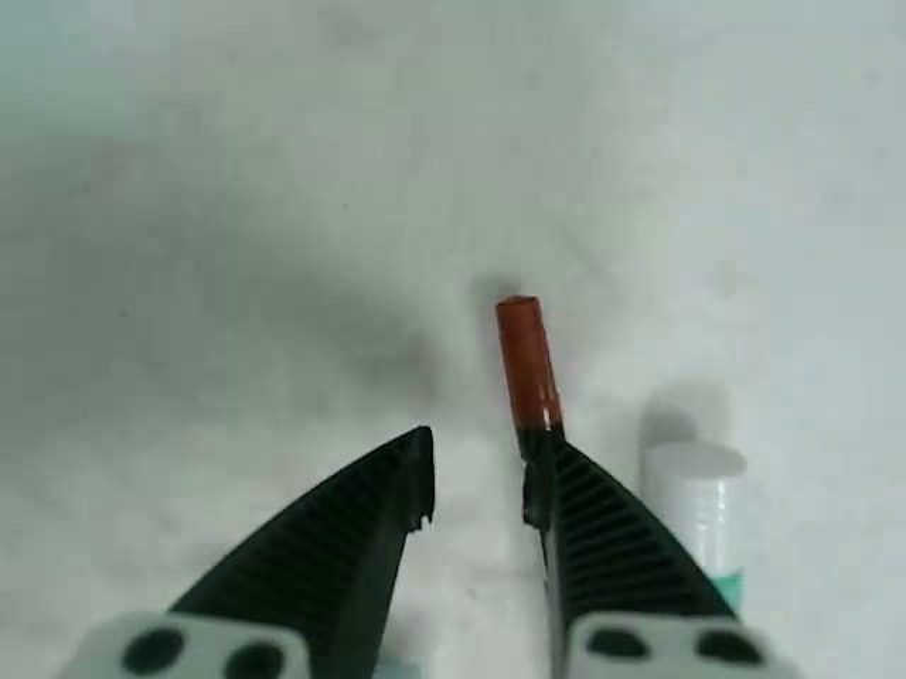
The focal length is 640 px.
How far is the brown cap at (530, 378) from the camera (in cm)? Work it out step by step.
True size ≈ 2.8 cm
Endpoints: (516, 295), (539, 428)
Apparent size = √((539 - 516)² + (428 - 295)²) = 135 px
Depth = focal length · true size / apparent size = 640 · 2.8 / 135 = 13.3 cm
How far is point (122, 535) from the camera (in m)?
0.14
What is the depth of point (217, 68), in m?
0.12
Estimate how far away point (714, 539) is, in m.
0.14
